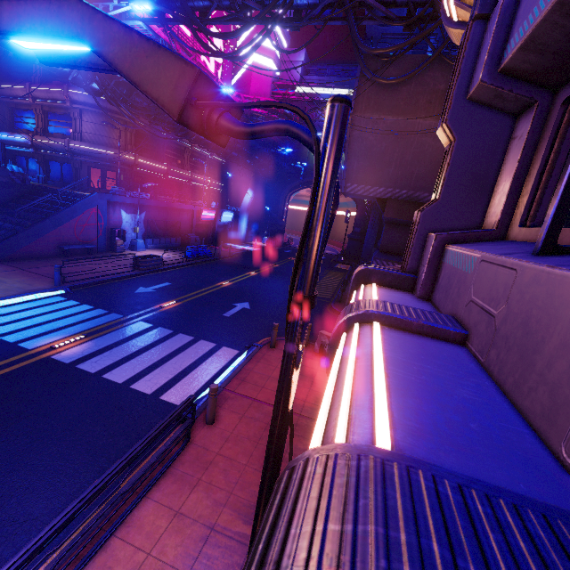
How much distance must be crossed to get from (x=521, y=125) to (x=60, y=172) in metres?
39.5

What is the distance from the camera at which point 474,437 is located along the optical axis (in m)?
1.08

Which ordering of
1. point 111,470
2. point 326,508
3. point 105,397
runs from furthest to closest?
point 105,397 > point 111,470 > point 326,508

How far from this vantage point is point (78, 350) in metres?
9.73

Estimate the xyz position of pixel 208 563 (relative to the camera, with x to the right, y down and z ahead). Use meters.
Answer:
(-1.19, 4.33, 4.44)

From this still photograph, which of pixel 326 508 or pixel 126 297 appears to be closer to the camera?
pixel 326 508

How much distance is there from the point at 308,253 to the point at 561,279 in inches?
43.2

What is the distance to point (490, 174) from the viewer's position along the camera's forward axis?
10.6 ft

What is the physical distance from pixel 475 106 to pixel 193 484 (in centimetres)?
752

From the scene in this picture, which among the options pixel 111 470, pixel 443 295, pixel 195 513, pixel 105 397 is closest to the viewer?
pixel 443 295

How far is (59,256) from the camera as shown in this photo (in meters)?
19.9

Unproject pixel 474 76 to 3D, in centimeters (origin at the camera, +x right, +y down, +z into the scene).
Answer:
(202, -223, 305)

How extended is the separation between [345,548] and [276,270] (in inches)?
1123

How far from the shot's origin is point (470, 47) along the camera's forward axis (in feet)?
10.1

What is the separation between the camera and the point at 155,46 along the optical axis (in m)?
1.11

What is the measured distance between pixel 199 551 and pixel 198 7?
781 inches

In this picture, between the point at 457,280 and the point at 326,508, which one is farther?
the point at 457,280

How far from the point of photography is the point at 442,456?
0.96 meters

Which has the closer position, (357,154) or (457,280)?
(457,280)

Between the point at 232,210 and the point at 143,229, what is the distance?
17943 millimetres

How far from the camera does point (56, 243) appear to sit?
19859 mm

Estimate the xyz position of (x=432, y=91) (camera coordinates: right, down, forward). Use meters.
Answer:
(6.96, -9.15, 13.46)

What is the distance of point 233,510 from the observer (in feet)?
17.3
